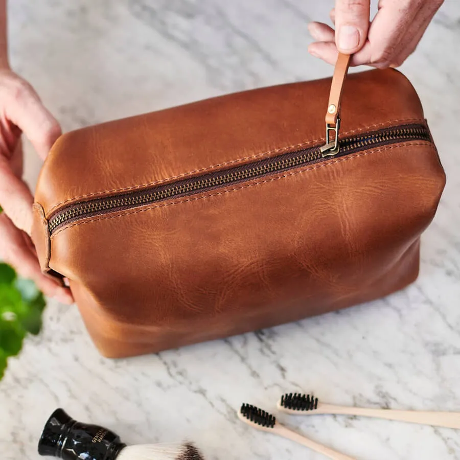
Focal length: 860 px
**Question:** Depth estimate for the brown leather wash bag, please.
**Answer:** About 518 mm

**Question:** Quick one: depth of the zipper?
**Answer:** About 519 mm

**Question:** Is the point at (278, 270) further away from the camera than the point at (248, 24)?
**Answer:** No

**Question:** Could you estimate how far the point at (327, 212) is from the camera?
**Answer:** About 523 mm

**Question:** How far from the camera would you say the point at (146, 294) is?
**Answer:** About 527 mm

